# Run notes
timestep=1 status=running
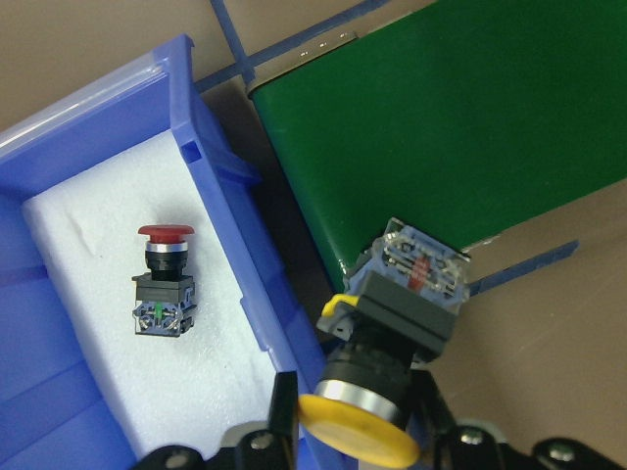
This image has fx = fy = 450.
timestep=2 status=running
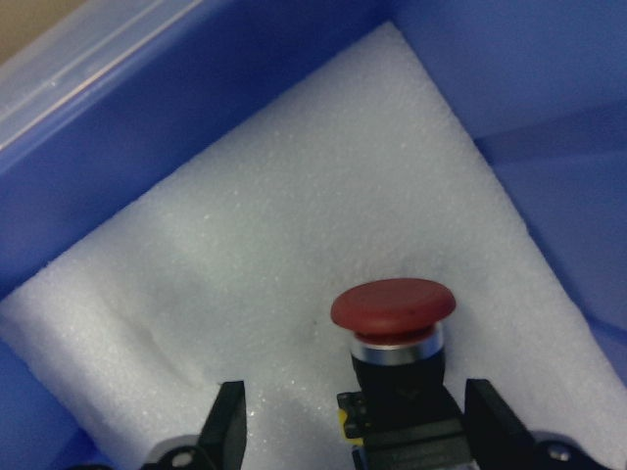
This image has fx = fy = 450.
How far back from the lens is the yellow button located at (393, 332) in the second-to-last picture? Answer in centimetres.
15.1 centimeters

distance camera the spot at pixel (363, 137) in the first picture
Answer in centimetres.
28.8 centimeters

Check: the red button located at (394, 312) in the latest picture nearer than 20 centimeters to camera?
yes

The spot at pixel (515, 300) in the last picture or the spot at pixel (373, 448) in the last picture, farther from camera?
the spot at pixel (515, 300) in the last picture

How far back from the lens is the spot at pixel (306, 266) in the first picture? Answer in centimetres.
36.3 centimeters

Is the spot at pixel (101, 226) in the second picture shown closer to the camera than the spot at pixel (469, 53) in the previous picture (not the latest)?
yes

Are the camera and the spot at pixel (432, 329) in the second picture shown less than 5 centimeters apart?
no

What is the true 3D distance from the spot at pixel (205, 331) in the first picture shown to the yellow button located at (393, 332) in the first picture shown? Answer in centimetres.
22.9 centimeters

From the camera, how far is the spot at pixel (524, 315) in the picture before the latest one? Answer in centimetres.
35.0 centimeters

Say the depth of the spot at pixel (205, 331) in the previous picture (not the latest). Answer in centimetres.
34.7 centimeters

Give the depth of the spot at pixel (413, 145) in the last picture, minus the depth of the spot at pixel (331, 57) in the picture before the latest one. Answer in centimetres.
-13.1 centimeters

